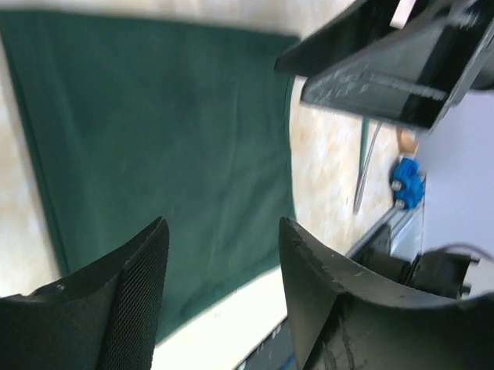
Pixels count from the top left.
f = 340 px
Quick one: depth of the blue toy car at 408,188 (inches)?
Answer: 22.9 in.
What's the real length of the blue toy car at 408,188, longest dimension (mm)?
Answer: 95 mm.
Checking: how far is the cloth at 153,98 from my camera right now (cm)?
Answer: 23.7 cm.
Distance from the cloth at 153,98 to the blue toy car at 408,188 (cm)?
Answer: 51.0 cm.
